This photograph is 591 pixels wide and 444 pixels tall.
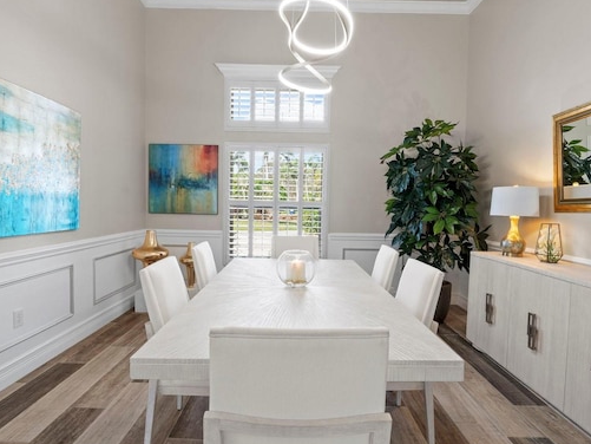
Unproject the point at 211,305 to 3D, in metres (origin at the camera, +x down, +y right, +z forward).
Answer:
(0.37, -0.38, 1.81)

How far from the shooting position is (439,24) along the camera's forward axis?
4583mm

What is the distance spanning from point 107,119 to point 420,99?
11.1ft

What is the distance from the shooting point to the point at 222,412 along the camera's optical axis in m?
0.98

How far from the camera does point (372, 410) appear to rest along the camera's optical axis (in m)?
1.00

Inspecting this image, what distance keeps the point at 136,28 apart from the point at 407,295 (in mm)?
4050

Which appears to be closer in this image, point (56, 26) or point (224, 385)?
point (224, 385)

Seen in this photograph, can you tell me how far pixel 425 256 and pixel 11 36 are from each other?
3746mm

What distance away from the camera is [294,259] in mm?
2184

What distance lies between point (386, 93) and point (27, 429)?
4.35 metres

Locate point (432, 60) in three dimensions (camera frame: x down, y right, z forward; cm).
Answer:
(-187, 159, 460)

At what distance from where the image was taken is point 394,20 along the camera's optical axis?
4563mm

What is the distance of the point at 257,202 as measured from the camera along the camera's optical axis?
4.70 meters

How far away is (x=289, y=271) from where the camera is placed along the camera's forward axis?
7.14 feet

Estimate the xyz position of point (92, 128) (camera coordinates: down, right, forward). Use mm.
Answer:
(-824, -1779, 3445)

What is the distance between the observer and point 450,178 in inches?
153

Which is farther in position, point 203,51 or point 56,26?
point 203,51

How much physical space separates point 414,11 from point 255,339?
4.75 meters

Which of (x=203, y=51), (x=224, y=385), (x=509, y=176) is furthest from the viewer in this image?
(x=203, y=51)

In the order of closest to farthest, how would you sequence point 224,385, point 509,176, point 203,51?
1. point 224,385
2. point 509,176
3. point 203,51

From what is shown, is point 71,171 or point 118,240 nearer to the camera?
point 71,171

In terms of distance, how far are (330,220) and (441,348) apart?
340 centimetres

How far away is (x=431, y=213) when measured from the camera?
3757 millimetres
